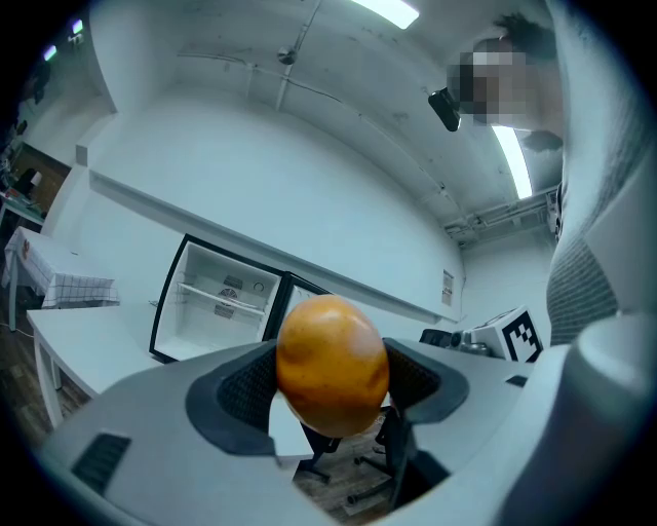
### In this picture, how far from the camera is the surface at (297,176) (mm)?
1348 millimeters

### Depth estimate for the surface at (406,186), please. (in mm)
2014 millimeters

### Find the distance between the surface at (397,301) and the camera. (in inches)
66.1 inches

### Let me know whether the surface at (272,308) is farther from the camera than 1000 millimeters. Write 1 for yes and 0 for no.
0

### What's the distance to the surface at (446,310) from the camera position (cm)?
198.4 centimeters

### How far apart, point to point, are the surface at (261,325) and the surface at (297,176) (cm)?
134.9 centimeters

